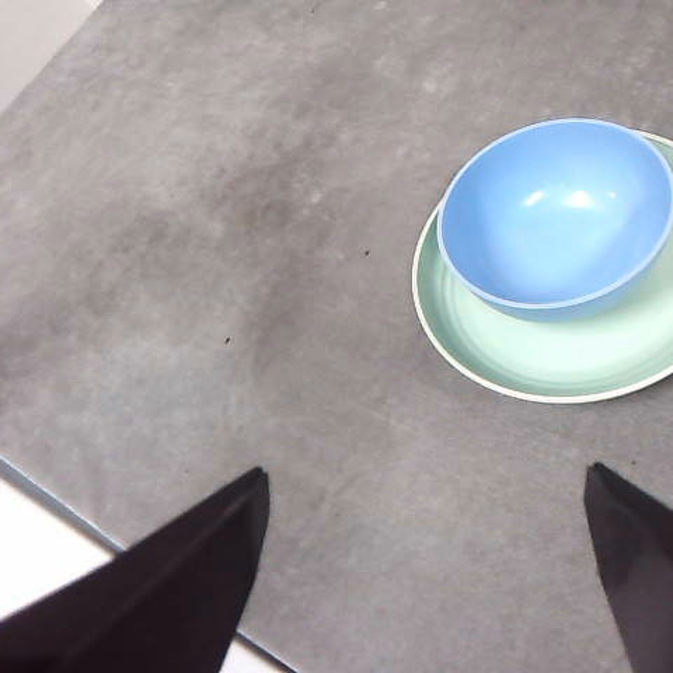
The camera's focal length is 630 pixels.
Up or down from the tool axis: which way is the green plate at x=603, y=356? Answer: Down.
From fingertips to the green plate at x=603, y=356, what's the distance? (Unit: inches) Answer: 10.6 inches.
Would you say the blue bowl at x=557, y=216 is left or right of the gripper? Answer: Right.
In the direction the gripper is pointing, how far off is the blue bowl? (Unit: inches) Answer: 12.9 inches.
